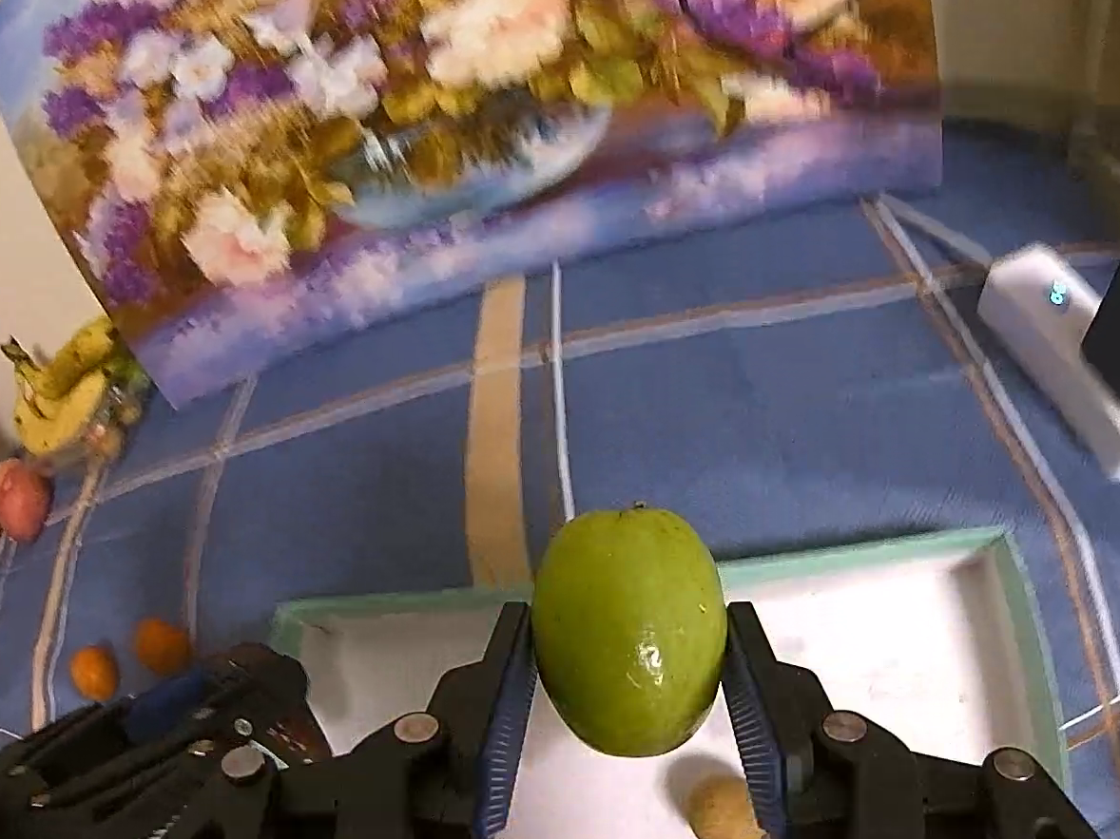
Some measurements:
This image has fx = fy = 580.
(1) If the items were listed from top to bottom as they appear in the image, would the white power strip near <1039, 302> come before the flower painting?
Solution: No.
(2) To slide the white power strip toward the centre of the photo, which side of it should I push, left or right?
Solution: Right.
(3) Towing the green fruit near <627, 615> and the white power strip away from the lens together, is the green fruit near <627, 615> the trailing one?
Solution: Yes.
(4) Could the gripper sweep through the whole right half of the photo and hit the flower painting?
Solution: No.
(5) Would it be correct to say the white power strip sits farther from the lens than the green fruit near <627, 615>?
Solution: Yes.
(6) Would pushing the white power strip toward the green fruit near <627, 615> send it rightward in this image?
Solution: No.
